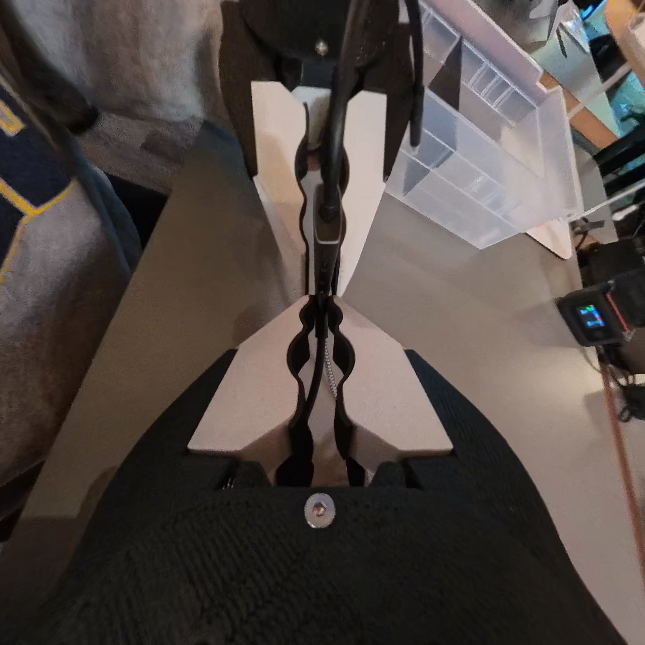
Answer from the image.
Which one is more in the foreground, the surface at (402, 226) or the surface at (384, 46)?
The surface at (384, 46).
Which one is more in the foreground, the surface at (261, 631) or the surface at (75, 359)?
The surface at (261, 631).
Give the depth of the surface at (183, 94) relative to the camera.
7.8 inches.
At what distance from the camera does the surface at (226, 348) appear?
7.6 inches.
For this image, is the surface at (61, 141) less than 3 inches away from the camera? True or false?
False.
